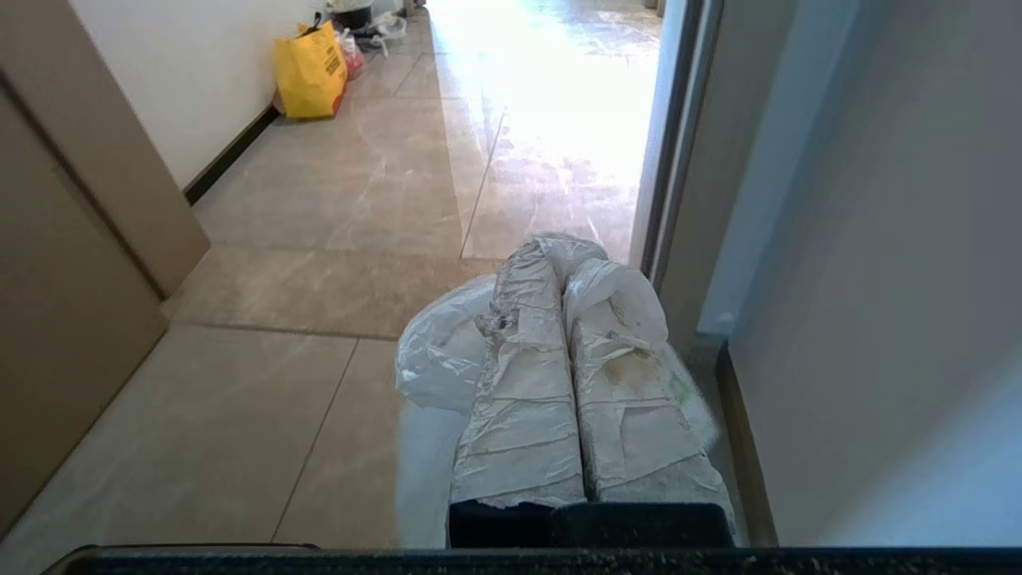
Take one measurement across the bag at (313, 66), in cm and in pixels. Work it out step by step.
True span: about 22.7 cm
Edges: (276, 77), (341, 59)
Apparent span = sqrt((341 - 276)^2 + (77 - 59)^2) = 67 px
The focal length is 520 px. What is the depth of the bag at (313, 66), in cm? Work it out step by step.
Distance from the camera = focal length * true span / apparent span = 520 * 22.7 / 67 = 176.2 cm
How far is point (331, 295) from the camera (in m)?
1.132
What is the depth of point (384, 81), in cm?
193.5
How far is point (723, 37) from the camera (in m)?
0.586
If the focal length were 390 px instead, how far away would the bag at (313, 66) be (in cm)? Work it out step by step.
Distance from the camera = focal length * true span / apparent span = 390 * 22.7 / 67 = 132.1 cm
